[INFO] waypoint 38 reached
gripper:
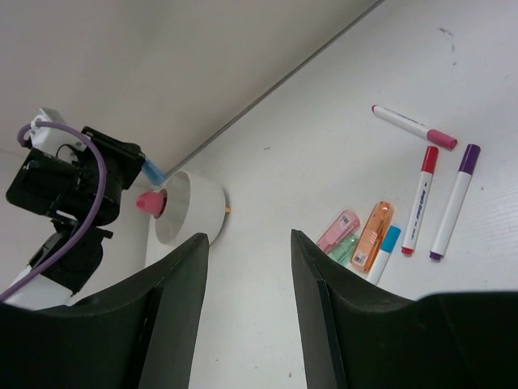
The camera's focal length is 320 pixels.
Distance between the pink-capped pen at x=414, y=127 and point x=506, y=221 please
14.2 centimeters
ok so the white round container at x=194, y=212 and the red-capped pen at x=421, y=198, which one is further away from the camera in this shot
the white round container
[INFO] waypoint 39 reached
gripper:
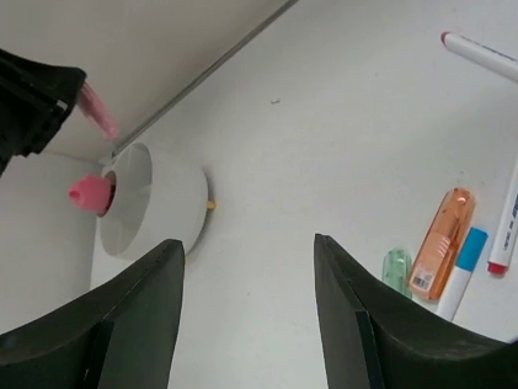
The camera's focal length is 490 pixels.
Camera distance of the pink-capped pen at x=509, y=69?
34.6 centimeters
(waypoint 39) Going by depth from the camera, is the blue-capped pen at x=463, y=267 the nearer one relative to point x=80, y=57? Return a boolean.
true
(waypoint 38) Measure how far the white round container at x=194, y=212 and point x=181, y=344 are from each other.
48.4 centimeters
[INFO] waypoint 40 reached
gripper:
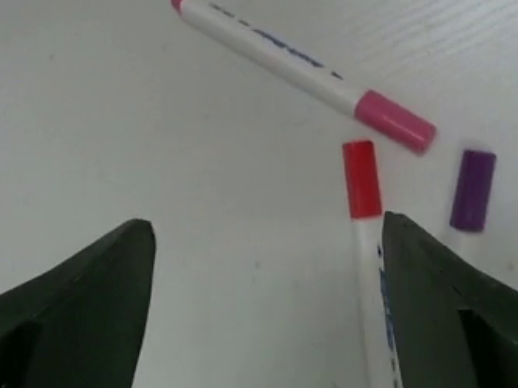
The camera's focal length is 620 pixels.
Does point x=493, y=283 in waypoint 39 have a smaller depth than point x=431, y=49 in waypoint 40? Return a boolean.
false
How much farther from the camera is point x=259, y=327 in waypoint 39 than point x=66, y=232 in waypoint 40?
20.1 centimeters
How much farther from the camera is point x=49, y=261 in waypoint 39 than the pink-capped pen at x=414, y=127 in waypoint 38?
52.1 centimeters
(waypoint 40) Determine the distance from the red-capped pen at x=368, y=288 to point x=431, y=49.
9.7 centimeters
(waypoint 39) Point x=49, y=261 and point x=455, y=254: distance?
76.2 centimeters
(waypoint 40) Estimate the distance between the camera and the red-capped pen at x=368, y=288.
24.9 centimeters
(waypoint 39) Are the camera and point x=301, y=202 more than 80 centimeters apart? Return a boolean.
false
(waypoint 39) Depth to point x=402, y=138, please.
41.5 centimeters
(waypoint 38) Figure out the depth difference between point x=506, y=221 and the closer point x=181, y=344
18.9 centimeters
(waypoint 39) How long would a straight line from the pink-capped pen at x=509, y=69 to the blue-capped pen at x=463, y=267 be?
14.8 centimeters
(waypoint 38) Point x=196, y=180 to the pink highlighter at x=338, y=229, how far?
29.3 centimeters
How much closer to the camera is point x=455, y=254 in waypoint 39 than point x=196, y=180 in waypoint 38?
24.4 centimeters
